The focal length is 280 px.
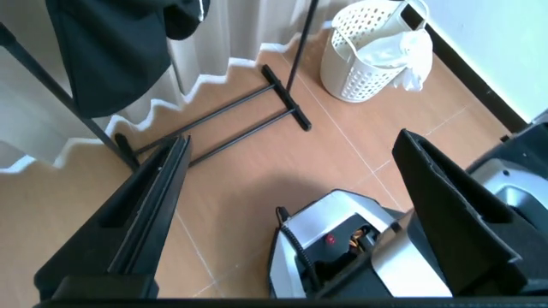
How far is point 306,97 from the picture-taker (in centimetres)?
145.9

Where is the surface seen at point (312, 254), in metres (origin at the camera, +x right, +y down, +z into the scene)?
(0.137, 0.325, 0.903)

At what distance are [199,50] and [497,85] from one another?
1.561 meters

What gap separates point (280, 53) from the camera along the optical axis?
60.24 inches

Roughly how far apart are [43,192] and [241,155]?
2.761 ft

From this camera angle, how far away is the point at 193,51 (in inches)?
46.00

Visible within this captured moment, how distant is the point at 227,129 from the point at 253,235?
1.645 ft

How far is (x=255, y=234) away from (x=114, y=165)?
0.687 m

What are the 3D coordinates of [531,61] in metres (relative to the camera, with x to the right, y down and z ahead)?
(1.236, -0.446, 1.299)

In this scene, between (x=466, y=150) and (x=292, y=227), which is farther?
(x=466, y=150)

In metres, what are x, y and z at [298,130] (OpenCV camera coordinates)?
(0.135, -0.120, 1.365)

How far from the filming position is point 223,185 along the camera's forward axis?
1.222 meters

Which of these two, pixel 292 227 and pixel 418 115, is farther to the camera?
pixel 418 115

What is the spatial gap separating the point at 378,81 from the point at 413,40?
21.1cm

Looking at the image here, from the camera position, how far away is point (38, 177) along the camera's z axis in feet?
3.844

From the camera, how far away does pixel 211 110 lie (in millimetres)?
1338

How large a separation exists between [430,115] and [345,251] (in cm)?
98.2

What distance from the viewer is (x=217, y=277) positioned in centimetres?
108.2

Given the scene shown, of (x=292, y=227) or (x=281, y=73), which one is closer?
(x=292, y=227)

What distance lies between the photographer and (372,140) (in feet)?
4.521

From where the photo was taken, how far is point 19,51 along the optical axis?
1.545 ft
